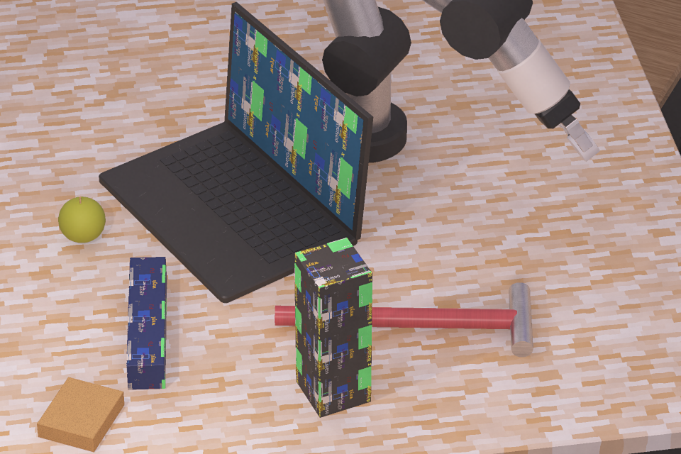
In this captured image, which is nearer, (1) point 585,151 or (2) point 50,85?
(1) point 585,151

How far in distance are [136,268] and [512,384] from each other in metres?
0.496

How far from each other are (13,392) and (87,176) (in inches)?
16.74

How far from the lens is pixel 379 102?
334.5 centimetres

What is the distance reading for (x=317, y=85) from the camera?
3203 mm

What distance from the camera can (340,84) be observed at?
332.0 centimetres

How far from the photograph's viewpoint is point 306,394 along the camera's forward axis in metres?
3.023

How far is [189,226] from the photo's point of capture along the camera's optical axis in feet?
10.686

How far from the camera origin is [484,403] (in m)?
3.018

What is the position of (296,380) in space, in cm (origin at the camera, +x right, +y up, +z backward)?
(-5.3, -18.6, -304.3)

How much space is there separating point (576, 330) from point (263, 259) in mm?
410

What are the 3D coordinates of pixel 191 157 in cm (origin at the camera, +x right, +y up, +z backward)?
(-19.9, 9.3, -336.9)

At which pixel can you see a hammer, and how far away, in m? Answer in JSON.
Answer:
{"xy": [453, 318], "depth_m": 3.105}

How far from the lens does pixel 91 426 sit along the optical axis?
2.953m

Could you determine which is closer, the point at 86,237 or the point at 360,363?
the point at 360,363

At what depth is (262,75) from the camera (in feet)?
10.860

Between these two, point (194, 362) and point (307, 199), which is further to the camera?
point (307, 199)

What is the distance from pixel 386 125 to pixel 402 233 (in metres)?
0.189
